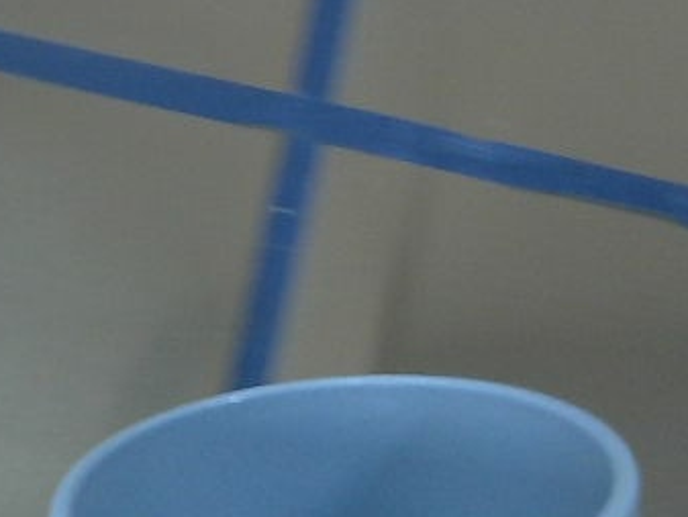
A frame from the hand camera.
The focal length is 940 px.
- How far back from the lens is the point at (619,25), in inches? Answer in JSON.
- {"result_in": 8.9}
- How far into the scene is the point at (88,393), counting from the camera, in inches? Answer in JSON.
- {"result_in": 8.7}
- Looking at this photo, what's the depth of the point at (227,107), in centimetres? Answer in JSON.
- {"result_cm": 22.4}
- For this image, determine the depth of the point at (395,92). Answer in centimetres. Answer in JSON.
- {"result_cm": 22.5}
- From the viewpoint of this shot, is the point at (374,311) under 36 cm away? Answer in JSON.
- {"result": true}
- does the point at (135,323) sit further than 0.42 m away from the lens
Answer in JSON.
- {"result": false}
